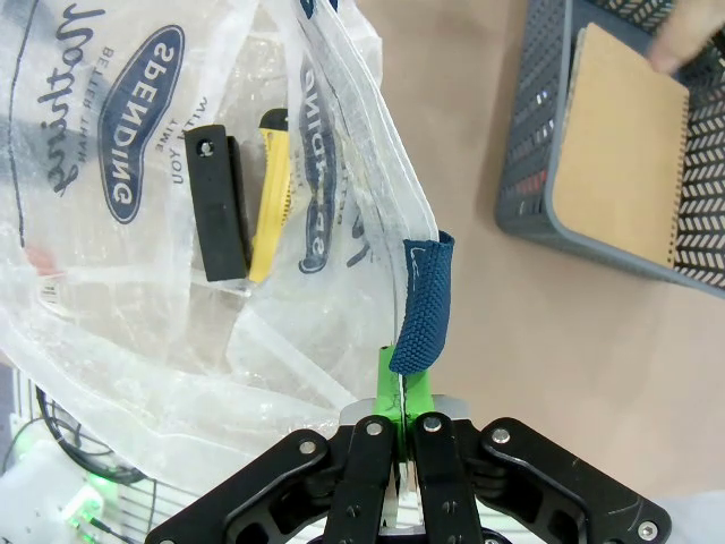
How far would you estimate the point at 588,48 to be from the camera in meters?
0.320

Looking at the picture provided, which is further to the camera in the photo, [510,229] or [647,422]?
[647,422]

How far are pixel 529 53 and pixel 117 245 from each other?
404 mm

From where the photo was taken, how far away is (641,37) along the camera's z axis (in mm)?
336

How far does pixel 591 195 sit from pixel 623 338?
15.2cm

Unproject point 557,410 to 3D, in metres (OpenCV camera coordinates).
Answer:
(0.194, 0.130, 0.363)

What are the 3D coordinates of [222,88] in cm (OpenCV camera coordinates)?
(-12.1, -16.4, 31.0)

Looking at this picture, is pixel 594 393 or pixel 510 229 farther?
pixel 594 393

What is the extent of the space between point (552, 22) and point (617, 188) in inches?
7.06

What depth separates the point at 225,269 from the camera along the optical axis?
0.292m

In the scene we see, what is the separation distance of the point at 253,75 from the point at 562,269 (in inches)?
12.93

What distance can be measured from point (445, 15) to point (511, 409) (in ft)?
1.273

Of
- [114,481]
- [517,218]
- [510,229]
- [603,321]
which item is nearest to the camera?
[517,218]

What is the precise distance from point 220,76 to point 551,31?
27.0cm

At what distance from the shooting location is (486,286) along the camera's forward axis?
0.353m

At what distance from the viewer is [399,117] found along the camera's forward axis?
342 mm

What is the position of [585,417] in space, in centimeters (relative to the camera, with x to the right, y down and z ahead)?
(23.0, 14.2, 36.5)

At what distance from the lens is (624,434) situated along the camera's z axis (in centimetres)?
36.9

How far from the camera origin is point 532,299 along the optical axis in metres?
0.355

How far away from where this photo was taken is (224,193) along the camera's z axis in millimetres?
278

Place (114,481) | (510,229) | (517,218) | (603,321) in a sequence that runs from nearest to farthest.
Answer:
(517,218), (510,229), (603,321), (114,481)

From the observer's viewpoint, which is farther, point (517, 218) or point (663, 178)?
point (663, 178)

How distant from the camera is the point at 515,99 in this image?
33.5 centimetres
